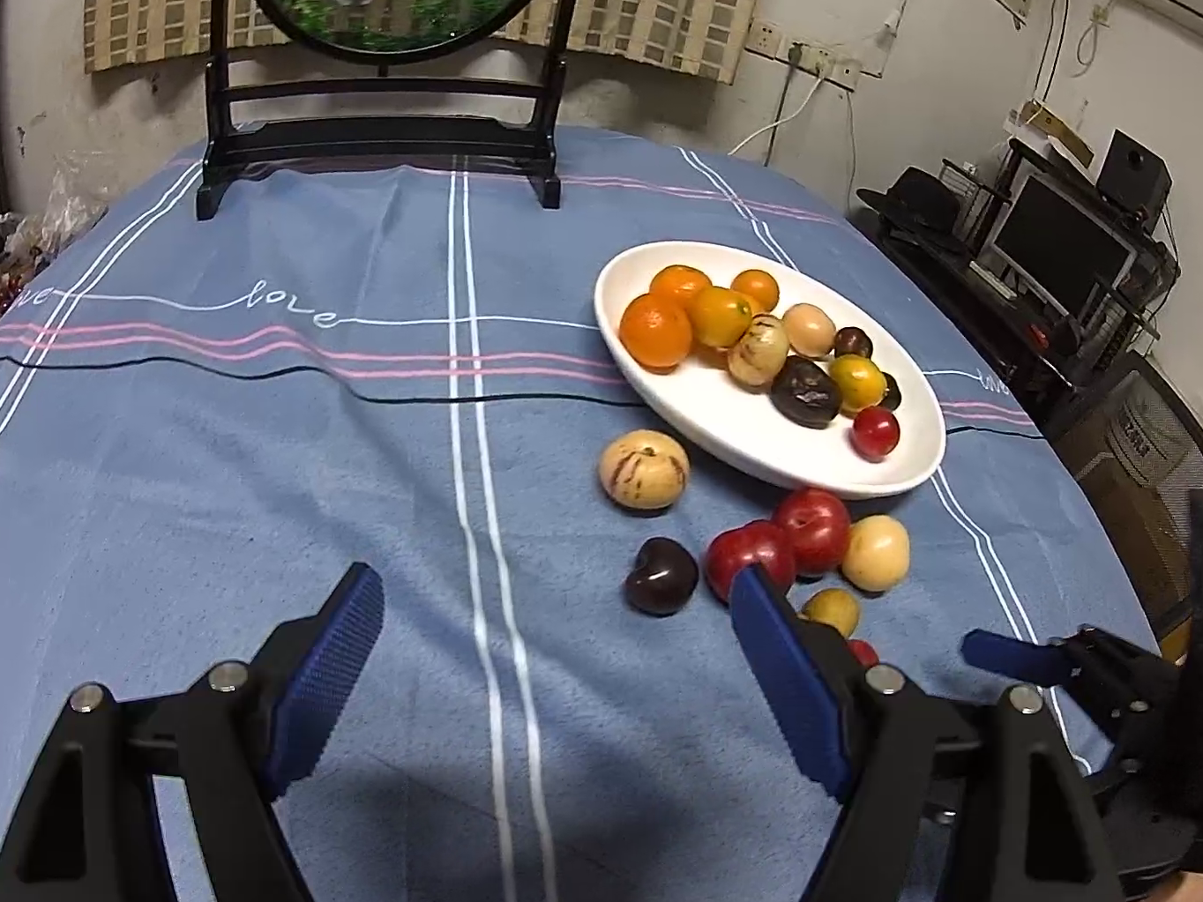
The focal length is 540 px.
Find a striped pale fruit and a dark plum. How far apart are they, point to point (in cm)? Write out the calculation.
Striped pale fruit: at (640, 472), depth ≈ 23.5 cm
Dark plum: at (661, 574), depth ≈ 20.7 cm
Gap in the image plane ≈ 3.9 cm
Depth gap = 23.5 − 20.7 = 2.8 cm
Straight-line distance = √(gap in the image plane² + depth gap²) = √(3.9² + 2.8²) = 4.8 cm
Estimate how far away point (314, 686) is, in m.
0.076
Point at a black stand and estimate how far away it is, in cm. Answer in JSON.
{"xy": [377, 128], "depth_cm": 46.2}
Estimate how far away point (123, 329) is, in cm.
26.2
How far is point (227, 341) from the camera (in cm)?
27.4
